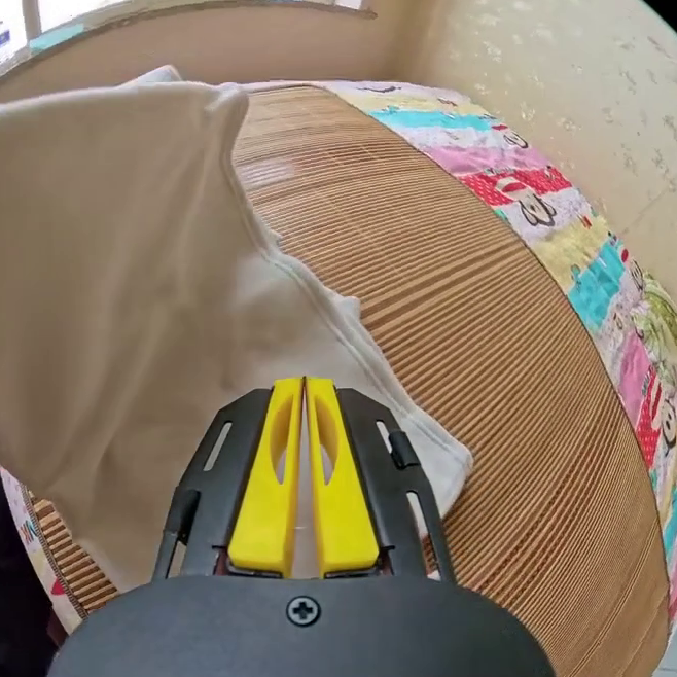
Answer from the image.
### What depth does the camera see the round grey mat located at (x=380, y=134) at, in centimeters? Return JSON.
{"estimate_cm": null}

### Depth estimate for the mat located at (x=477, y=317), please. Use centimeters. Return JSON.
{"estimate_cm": 42.2}

